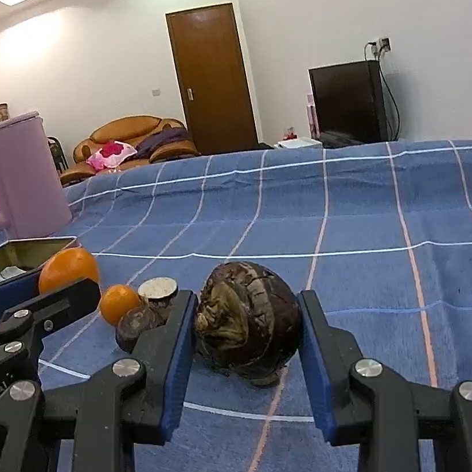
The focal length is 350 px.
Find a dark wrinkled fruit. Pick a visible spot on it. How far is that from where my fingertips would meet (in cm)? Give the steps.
Where the fingertips would meet: at (245, 306), depth ≈ 12.9 cm
Dark wrinkled fruit: at (246, 320), depth ≈ 10.0 cm
Forward = object depth − fingertip depth = 10.0 − 12.9 = -2.9 cm
Right of the fingertips ≈ 0.0 cm
Down from the fingertips ≈ -0.4 cm
Total distance = √(forward² + right² + down²) = √((-2.9)² + 0.0² + (-0.4)²) = 2.9 cm
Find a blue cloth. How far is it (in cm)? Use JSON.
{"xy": [428, 289], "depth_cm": 23.2}
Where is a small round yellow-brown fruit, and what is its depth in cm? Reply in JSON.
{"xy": [74, 263], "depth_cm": 17.0}
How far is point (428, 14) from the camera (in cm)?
114.2
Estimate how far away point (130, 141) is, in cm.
384.5
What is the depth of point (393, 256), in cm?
29.1
